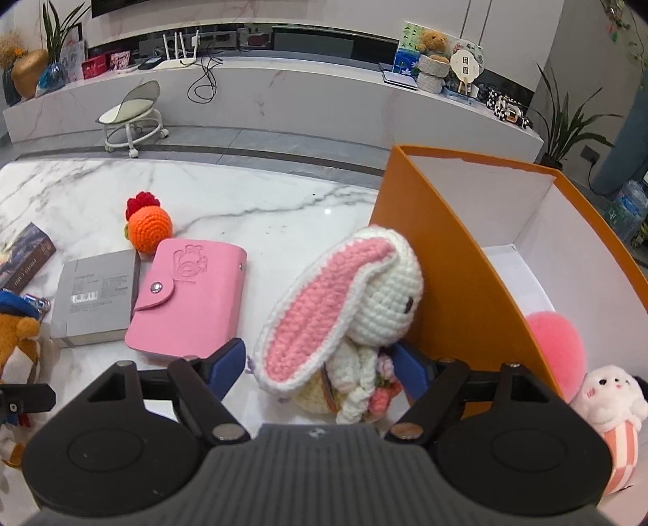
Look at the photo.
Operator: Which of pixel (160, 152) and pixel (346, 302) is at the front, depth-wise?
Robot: pixel (346, 302)
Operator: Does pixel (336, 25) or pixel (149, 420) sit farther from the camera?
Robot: pixel (336, 25)
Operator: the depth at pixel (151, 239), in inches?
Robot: 9.1
